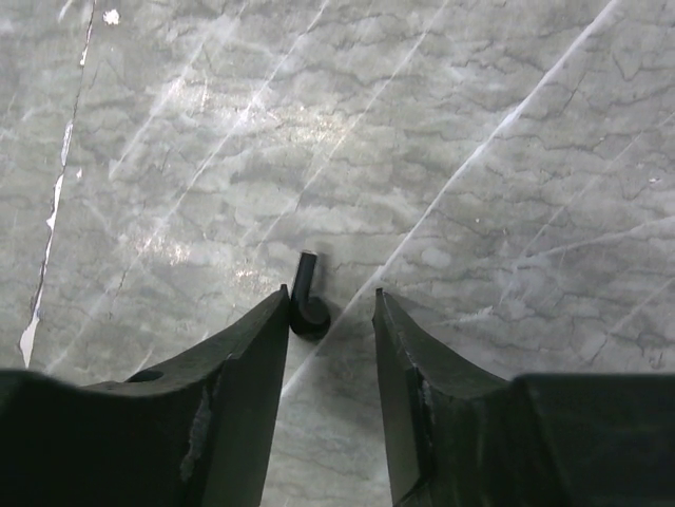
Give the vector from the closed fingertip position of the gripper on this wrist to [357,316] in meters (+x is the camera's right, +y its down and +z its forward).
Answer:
(0.010, 0.006, 0.005)

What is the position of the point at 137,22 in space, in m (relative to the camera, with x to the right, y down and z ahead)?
(-0.079, -0.086, 0.155)

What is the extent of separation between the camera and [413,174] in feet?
0.48

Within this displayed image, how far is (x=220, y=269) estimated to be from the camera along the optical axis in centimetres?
16.1

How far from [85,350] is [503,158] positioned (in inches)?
7.22

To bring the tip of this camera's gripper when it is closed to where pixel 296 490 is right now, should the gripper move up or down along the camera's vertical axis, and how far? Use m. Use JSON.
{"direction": "down", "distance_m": 0.078}

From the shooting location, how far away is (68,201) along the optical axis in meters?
0.17

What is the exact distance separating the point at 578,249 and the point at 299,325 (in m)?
0.10

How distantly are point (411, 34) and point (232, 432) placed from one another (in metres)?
0.13

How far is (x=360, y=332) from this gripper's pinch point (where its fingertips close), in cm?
1.7

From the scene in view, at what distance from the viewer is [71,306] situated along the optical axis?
174 millimetres

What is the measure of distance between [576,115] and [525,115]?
0.02 metres

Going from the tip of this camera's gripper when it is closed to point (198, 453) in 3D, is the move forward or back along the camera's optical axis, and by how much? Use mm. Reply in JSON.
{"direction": "back", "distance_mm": 85}

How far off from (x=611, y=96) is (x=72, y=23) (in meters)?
0.20

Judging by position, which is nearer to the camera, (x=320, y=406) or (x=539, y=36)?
(x=539, y=36)

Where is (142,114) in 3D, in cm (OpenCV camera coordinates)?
(-7.8, -5.3, 15.9)

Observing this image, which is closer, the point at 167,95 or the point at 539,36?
the point at 539,36

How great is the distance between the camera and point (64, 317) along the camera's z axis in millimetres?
175

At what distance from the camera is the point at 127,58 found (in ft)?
0.52

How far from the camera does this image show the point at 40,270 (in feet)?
0.57

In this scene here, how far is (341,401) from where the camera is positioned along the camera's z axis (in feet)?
0.52

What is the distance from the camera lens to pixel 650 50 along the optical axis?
12.9 centimetres

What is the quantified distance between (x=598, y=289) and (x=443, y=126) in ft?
0.25

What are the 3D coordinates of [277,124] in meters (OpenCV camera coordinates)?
(-0.025, -0.046, 0.151)
